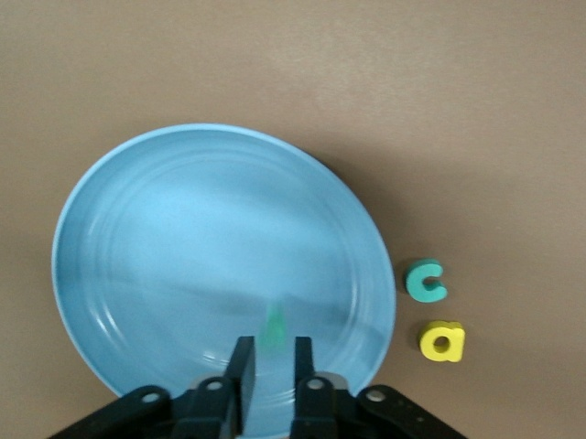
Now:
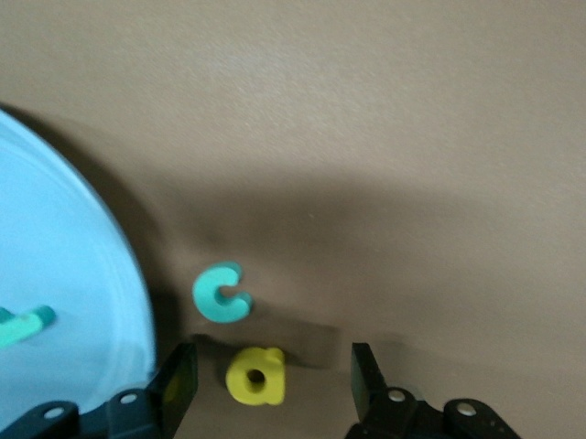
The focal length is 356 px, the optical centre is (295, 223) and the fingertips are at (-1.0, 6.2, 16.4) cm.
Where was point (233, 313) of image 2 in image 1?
[433, 296]
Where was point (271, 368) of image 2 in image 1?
[454, 336]
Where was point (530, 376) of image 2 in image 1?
out of view
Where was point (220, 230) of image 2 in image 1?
[429, 235]
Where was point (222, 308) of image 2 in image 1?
[428, 292]
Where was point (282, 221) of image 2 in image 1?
[477, 231]
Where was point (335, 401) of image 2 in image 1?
[503, 363]
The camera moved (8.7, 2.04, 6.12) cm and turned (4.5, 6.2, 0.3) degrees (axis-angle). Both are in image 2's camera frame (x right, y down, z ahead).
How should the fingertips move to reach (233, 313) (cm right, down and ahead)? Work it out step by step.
In image 1: (433, 296)
Lens distortion: small
Corrected for the turn = (433, 296) rotated by (-4.5, -6.2, -0.3) degrees = (393, 322)
Shift in x = 393 - 233 = 160 px
Pixels from centre = 393 - 295 = 98 px
Depth = (focal length * move right - pixels from centre * move ahead) / shift = (356 * 8.7 - 98 * 6.12) / 160 = (3097.2 - 599.76) / 160 = 2497.44 / 160 = 15.6 cm
Right of the camera = (x - centre x) * depth / focal length = (233 - 295) * 15.6 / 356 = -2.7 cm
Down from the camera = (y - centre y) * depth / focal length = (313 - 223) * 15.6 / 356 = 3.9 cm
From the fingertips = (right, down, depth) - fingertips = (-2.7, 3.9, 15.6) - (-1.0, 6.2, 16.4) = (-1.7, -2.3, -0.8) cm
Between the fingers? no
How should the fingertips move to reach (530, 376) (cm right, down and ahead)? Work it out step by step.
In image 1: out of view, so can't triangulate
Estimated depth ≈ 16.4 cm
Right of the camera ≈ 11.0 cm
Down from the camera ≈ 7.1 cm
From the fingertips = (right, down, depth) - fingertips = (11.0, 7.1, 16.4) - (-1.0, 6.2, 16.4) = (12.0, 0.9, 0.0) cm
Between the fingers? no
